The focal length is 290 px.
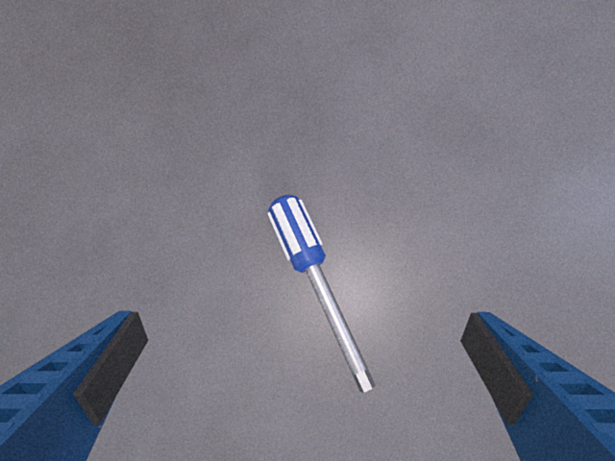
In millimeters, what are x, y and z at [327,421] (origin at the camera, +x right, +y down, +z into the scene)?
(11, 109, 168)

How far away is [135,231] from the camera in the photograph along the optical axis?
213 mm

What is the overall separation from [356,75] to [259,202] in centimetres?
11.8

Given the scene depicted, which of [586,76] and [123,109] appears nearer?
[586,76]

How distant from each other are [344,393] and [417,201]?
125mm

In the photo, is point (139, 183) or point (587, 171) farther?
point (139, 183)

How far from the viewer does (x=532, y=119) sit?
19.1cm

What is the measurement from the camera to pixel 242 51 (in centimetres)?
23.7

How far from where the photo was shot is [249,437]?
17.2cm

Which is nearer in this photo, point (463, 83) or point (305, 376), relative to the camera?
point (305, 376)

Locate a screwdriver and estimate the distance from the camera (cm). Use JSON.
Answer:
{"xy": [307, 259], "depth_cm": 16.9}

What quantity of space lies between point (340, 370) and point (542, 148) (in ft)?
0.614

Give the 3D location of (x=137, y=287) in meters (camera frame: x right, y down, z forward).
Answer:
(-0.117, 0.040, 0.203)

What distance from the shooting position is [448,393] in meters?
0.163

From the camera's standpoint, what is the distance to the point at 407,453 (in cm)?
15.9

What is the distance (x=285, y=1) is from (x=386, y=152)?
0.159 metres

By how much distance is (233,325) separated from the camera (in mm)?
188

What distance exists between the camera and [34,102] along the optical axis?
0.256 metres
